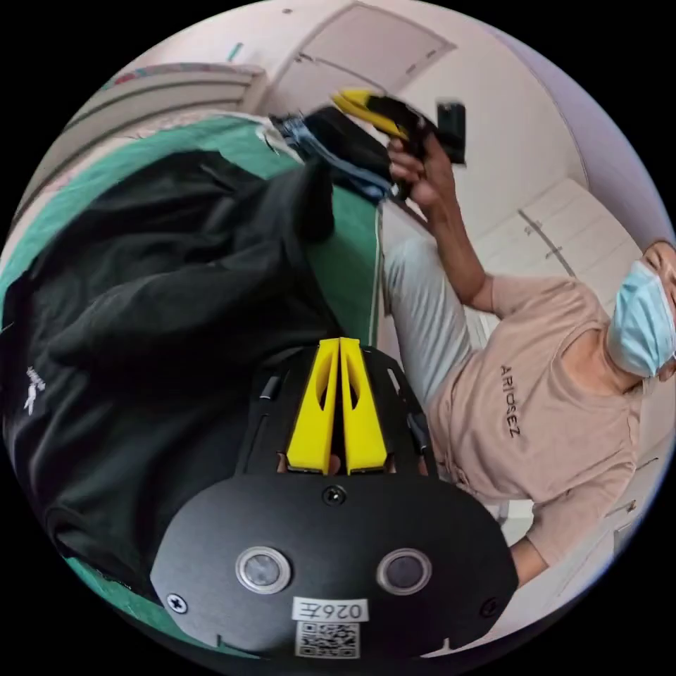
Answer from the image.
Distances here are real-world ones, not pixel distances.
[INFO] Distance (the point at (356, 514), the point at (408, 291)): 49.2 centimetres
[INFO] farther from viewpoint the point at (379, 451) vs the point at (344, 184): The point at (344, 184)
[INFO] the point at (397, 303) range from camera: 49.4 centimetres
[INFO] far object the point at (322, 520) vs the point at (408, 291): The point at (408, 291)
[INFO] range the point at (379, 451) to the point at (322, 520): 3.2 centimetres
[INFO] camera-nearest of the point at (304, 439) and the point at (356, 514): The point at (356, 514)
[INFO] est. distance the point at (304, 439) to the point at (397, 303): 47.6 centimetres
